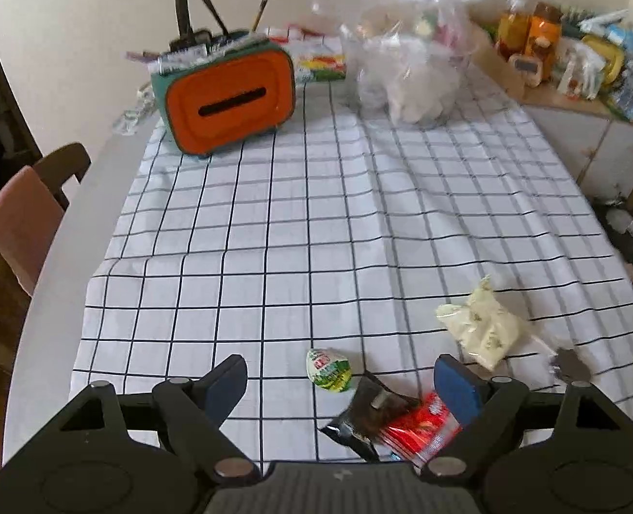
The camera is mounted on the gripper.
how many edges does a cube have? twelve edges
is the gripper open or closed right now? it's open, with a wide gap between the two fingers.
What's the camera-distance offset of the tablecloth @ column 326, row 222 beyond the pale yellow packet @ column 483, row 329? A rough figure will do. About 12 centimetres
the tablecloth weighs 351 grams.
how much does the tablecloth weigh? it weighs 351 grams.
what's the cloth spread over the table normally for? it's used to cover a table and protect it from spills and scratches.
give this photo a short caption gripper over sweets and wrappers on a checked tablecloth
